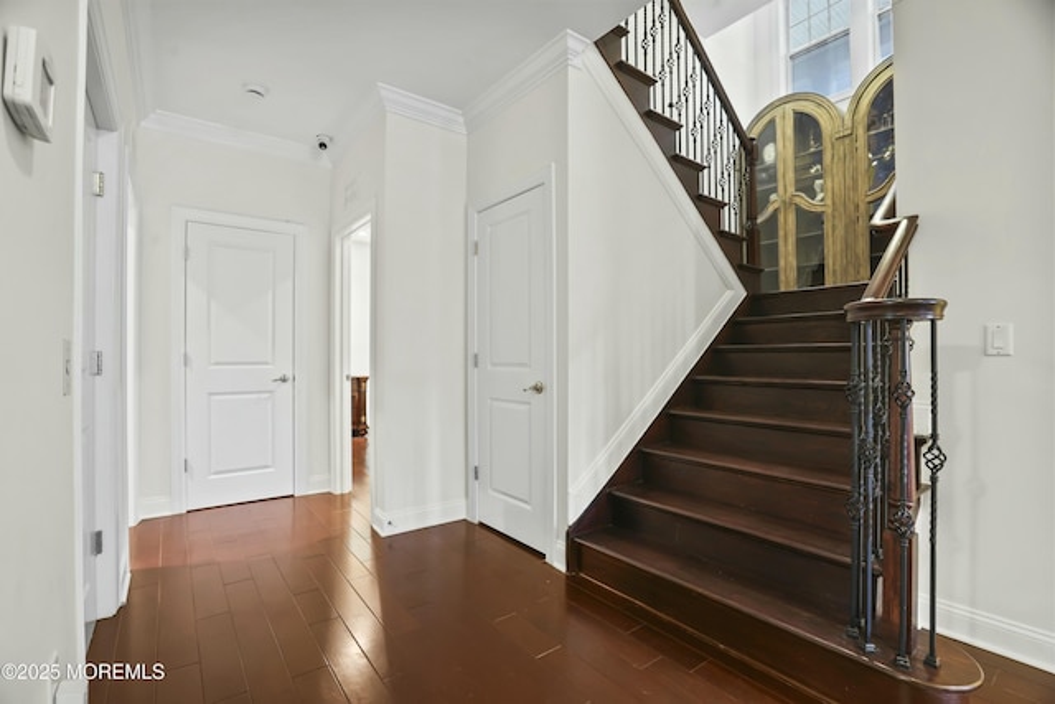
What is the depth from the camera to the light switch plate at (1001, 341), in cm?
191.9
